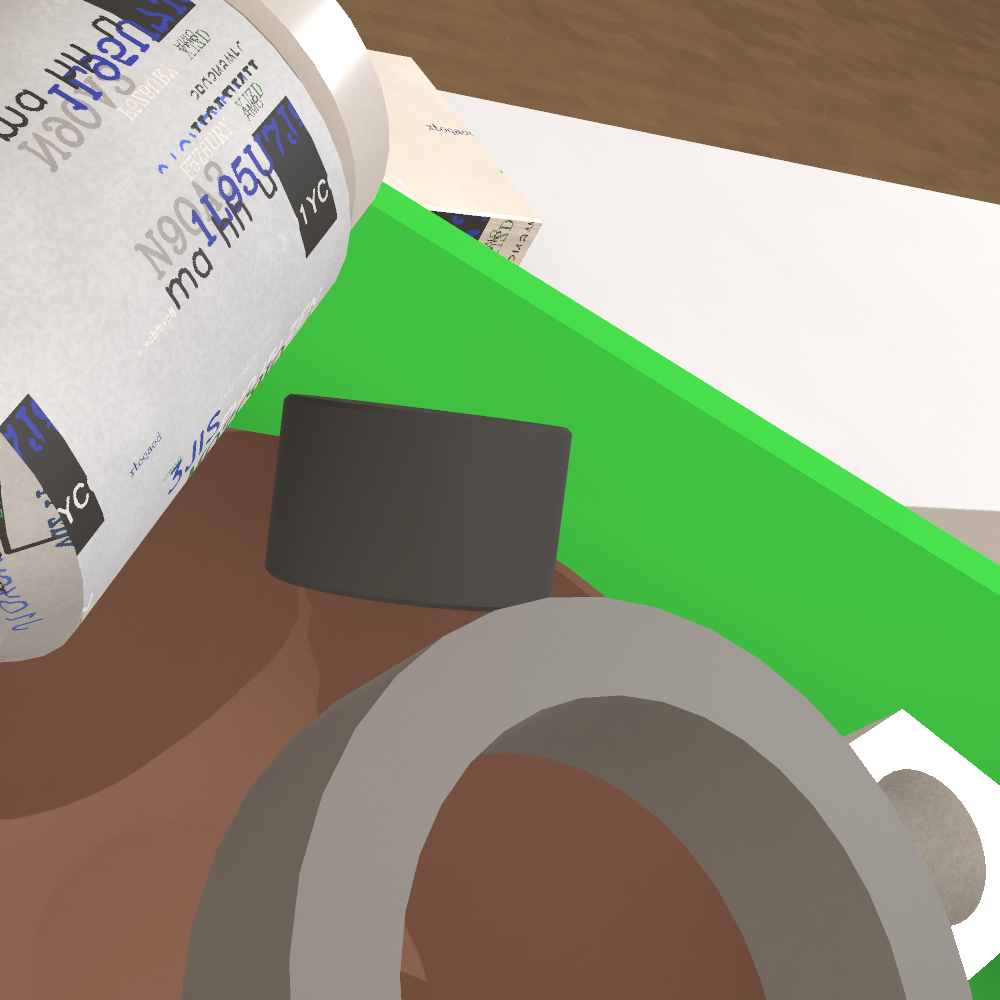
more distant: pixel (262, 681) or the cylinder at (416, 504) = Pixel (262, 681)
pixel (761, 484) z distance from camera = 34.2 cm
distance camera to pixel (509, 452) = 27.0 cm
camera-to-pixel (257, 483) distance = 30.8 cm
real distance pixel (761, 484) to the cylinder at (416, 504) = 10.0 cm
pixel (624, 855) depth (from camera) = 30.6 cm
pixel (460, 274) rearward offset from pixel (94, 21) = 12.8 cm
